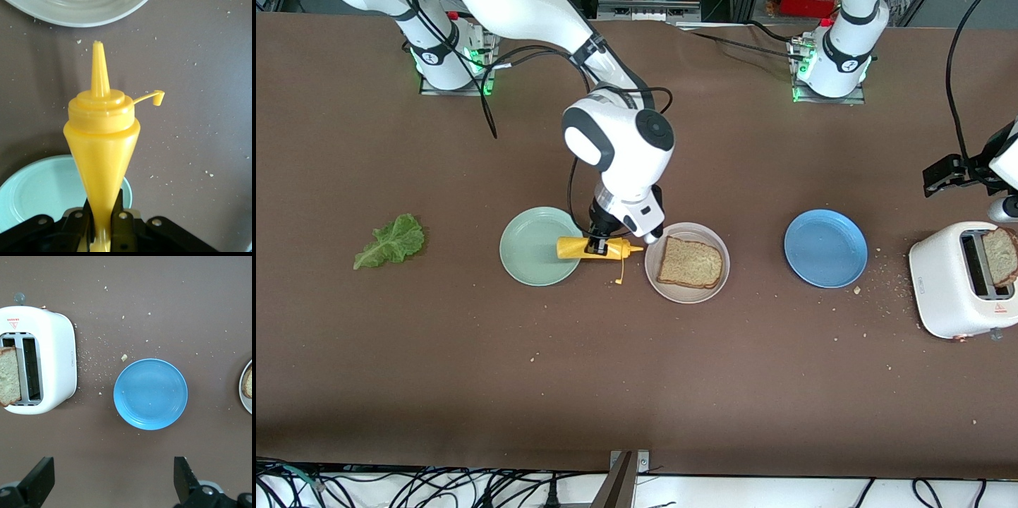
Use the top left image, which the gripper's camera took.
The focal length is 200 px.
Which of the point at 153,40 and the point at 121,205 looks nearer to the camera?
the point at 121,205

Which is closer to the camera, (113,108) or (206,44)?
(113,108)

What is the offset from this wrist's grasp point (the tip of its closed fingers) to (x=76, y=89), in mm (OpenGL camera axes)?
(-44, 104, -82)

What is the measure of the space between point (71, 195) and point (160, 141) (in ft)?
0.536

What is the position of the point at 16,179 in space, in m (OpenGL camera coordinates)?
(-0.147, -0.073, -0.269)

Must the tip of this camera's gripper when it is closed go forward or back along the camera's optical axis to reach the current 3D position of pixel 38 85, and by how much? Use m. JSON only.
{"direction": "forward", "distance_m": 0.068}

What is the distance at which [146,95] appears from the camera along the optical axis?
0.270 metres

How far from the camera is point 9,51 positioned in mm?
208

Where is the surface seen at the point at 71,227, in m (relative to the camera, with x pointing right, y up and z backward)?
(-0.029, -0.053, -0.106)

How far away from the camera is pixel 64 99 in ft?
0.807

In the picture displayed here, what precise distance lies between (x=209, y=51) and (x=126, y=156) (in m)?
0.214

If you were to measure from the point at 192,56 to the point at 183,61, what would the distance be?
0.014 meters

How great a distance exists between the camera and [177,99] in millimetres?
288

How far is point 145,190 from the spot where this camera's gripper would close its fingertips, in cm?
21.0

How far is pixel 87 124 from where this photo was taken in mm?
109

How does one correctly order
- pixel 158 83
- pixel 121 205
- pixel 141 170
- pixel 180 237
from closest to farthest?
pixel 180 237
pixel 121 205
pixel 158 83
pixel 141 170

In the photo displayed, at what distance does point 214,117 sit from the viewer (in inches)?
12.67

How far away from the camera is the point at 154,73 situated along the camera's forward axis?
261 millimetres

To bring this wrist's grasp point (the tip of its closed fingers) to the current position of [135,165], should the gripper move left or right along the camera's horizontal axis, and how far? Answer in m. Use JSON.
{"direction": "right", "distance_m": 0.031}

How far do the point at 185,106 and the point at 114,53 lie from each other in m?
0.130

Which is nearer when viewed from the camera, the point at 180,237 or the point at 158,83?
the point at 180,237

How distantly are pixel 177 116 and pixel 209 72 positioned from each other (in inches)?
2.89

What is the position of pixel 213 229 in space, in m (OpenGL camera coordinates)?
(0.207, -0.247, -0.484)

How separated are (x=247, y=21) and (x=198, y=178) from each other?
10.29 inches

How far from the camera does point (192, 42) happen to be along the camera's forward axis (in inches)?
10.03

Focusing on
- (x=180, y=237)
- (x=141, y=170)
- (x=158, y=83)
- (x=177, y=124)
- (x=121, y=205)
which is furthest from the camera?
(x=141, y=170)

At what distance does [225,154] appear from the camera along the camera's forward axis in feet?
1.210
